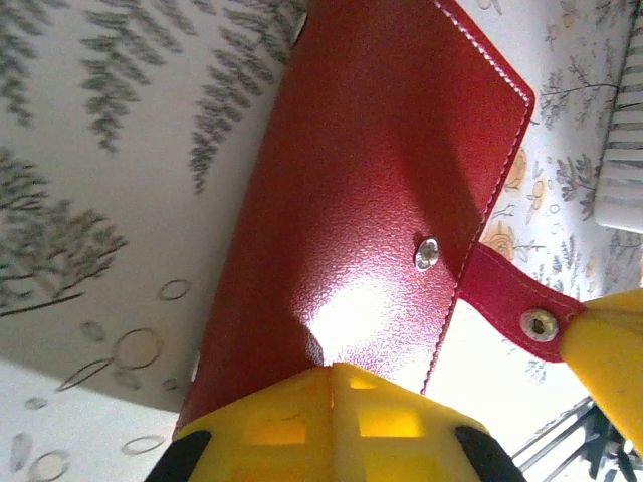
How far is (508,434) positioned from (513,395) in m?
0.03

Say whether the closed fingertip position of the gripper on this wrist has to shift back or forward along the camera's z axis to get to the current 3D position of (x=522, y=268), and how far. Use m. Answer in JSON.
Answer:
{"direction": "forward", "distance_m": 0.089}

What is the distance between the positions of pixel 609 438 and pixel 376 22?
0.41 meters

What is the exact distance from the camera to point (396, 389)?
0.252 ft

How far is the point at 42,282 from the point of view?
0.221 feet

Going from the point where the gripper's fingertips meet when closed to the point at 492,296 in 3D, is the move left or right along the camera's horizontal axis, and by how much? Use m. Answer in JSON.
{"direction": "right", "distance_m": 0.049}

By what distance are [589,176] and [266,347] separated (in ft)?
0.69

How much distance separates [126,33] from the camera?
6.8 cm

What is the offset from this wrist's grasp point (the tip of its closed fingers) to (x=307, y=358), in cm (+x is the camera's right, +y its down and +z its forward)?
(-0.6, -0.8, -0.5)

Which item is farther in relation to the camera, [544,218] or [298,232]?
[544,218]

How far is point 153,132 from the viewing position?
2.90 inches

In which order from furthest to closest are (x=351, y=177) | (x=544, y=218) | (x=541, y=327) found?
(x=544, y=218) > (x=541, y=327) > (x=351, y=177)

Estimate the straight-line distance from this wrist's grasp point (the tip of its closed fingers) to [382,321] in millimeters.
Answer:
20

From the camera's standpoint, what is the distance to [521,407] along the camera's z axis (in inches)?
8.48

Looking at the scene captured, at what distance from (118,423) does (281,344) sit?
0.122 ft

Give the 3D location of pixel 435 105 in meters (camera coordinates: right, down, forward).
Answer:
(0.027, -0.033, 0.095)

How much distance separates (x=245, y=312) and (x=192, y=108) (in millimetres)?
42

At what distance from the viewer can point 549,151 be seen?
176 millimetres

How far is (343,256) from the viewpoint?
88 millimetres

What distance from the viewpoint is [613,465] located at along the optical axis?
13.97 inches

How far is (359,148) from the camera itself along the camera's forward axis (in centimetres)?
8.5

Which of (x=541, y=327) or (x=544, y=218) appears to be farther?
(x=544, y=218)

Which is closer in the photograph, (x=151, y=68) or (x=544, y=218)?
(x=151, y=68)

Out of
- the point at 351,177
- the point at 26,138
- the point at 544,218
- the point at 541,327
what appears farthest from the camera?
the point at 544,218

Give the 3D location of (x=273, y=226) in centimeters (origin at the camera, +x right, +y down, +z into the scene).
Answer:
(-1.0, -0.3, 7.7)

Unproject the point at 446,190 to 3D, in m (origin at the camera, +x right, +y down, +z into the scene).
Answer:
(0.032, -0.014, 0.103)

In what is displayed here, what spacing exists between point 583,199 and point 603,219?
0.062ft
